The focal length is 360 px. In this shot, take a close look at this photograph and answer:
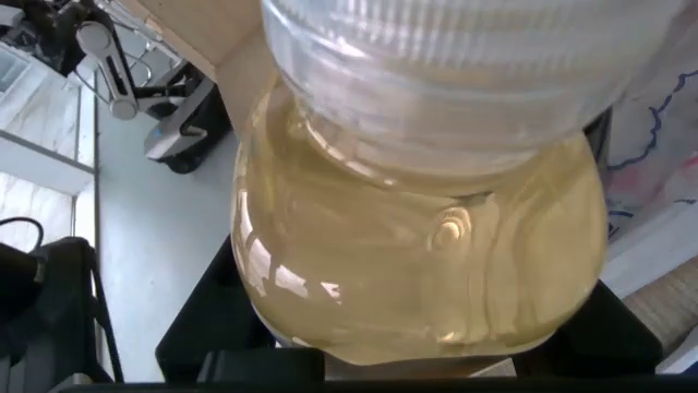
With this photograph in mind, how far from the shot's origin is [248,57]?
519mm

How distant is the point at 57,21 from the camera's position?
1098 mm

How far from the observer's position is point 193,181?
5.499 ft

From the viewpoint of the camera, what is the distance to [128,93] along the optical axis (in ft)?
4.819

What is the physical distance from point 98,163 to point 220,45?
2.232 m

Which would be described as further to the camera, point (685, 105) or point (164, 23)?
point (164, 23)

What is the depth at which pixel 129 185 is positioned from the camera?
1965 millimetres

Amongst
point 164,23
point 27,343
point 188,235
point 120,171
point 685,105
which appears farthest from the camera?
point 120,171

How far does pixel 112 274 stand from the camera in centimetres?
167.7

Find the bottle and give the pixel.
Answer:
(425,273)

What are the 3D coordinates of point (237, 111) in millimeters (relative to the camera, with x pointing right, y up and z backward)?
(-145, 110, -466)

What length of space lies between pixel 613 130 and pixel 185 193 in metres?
1.723

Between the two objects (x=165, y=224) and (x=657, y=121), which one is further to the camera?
(x=165, y=224)

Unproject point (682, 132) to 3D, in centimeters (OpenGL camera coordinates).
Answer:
(17.3, 3.2, -18.2)

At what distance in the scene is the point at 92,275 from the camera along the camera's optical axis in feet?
1.419

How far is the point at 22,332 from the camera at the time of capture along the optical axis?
0.397 metres

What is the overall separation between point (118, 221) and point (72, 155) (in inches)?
36.41

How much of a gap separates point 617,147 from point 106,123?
9.798 feet
